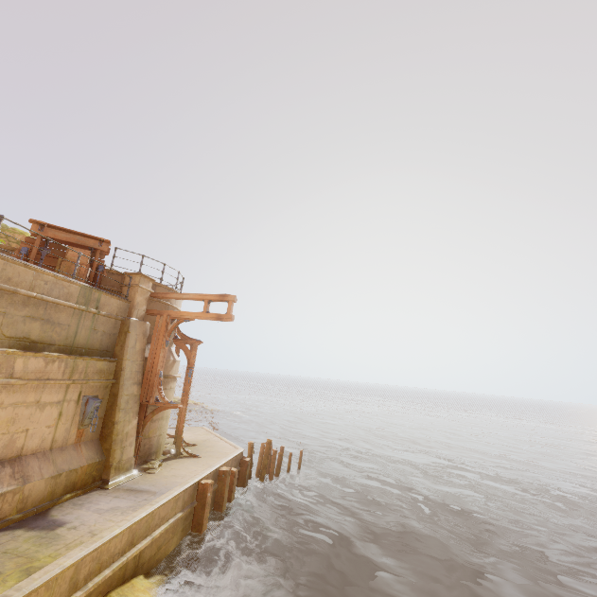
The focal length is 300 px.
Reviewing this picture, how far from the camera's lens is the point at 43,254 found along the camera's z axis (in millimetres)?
10257

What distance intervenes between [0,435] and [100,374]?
2.88 m

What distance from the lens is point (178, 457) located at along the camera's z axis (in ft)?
42.1

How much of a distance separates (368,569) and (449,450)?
86.4ft

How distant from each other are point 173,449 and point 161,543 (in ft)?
16.6

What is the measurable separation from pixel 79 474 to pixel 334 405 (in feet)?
227

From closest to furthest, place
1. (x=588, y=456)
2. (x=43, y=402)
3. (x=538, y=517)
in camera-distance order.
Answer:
1. (x=43, y=402)
2. (x=538, y=517)
3. (x=588, y=456)

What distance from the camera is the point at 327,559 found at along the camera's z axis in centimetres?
1085

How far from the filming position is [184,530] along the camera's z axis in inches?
387

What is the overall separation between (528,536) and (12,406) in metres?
20.6

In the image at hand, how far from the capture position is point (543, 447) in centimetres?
3959

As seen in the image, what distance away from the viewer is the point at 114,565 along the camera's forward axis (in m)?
6.79

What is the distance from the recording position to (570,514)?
57.1 feet

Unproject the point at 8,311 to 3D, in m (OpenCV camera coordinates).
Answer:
(-6.93, 0.33, 7.23)

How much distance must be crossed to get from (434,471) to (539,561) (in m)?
11.9

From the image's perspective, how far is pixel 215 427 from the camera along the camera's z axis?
32820 millimetres

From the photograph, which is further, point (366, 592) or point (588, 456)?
point (588, 456)

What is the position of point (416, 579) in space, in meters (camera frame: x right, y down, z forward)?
(3.98, 9.50, 10.21)

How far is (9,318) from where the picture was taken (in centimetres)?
726

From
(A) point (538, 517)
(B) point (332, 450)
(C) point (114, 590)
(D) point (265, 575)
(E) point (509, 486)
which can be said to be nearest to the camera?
(C) point (114, 590)

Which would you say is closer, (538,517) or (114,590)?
(114,590)

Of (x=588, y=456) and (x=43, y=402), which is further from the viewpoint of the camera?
(x=588, y=456)

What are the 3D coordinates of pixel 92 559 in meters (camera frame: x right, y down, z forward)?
(-4.28, 5.42, 6.26)
